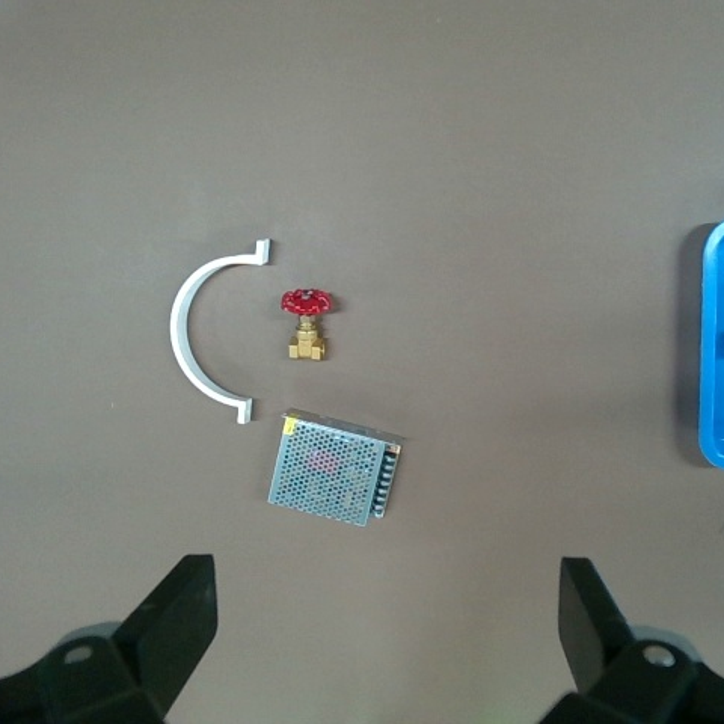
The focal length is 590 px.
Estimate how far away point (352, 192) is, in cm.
61.6
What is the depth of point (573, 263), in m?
0.621
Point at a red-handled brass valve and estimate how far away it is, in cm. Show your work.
Position in the image: (306, 302)
Endpoints: (306, 290), (306, 358)
Size in the image = 358 − 290 = 68 px
Real size ≈ 7.2 cm
Distance = focal length × real size ÷ size in the image = 590 × 7.2 ÷ 68 = 62.5 cm
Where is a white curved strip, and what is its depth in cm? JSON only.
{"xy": [193, 370], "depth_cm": 63.0}
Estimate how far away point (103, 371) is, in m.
0.651
